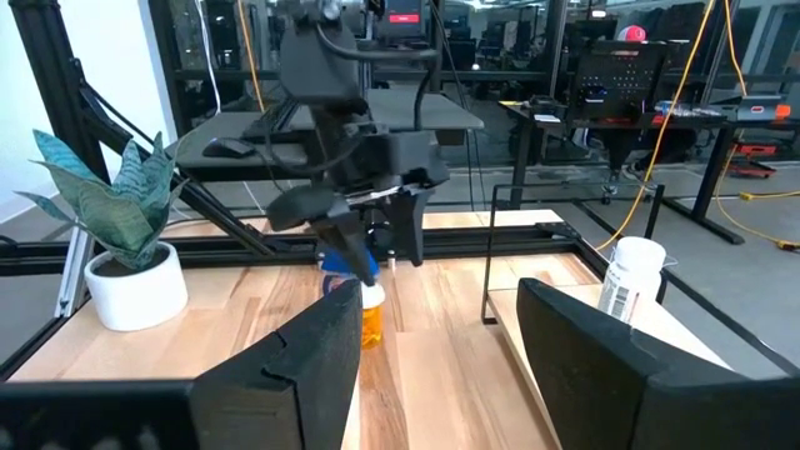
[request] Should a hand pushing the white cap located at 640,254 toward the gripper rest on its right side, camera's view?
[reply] yes
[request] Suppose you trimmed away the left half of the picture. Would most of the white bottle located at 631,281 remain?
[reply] yes
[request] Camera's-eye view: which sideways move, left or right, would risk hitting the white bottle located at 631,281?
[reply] right
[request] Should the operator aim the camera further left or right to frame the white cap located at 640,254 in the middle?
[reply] right
